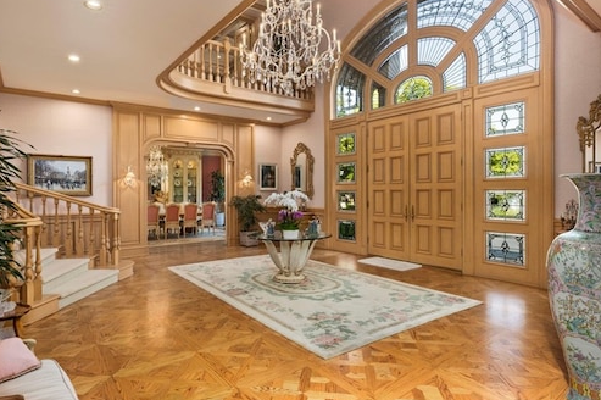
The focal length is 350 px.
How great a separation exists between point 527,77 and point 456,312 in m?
3.50

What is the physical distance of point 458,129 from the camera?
5805 millimetres

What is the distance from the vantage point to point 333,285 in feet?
15.7

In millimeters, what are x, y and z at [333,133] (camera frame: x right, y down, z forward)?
(704, -1491, 7812)

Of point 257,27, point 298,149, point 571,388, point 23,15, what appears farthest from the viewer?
point 298,149

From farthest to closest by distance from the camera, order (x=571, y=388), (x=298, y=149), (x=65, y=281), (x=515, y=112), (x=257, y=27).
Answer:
1. (x=298, y=149)
2. (x=257, y=27)
3. (x=515, y=112)
4. (x=65, y=281)
5. (x=571, y=388)

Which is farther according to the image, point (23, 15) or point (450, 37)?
point (450, 37)

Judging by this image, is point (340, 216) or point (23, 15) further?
point (340, 216)

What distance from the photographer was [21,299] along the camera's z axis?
348 cm

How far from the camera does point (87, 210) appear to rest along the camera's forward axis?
6.40 m

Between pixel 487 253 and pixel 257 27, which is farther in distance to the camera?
pixel 257 27

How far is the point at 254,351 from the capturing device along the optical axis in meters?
2.89

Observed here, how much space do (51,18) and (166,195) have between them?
936 centimetres

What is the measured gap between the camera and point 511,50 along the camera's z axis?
5326 millimetres

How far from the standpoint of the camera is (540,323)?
143 inches

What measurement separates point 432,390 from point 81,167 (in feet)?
22.4

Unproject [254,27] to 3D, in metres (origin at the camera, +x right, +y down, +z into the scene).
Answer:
(-0.99, -3.62, 7.14)

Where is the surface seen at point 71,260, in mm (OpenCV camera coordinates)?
(-3333, 872, 4845)

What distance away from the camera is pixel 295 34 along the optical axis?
448cm

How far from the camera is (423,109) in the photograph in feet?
20.4

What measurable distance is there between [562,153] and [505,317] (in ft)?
8.22

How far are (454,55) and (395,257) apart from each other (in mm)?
3635

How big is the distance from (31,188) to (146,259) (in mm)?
2512
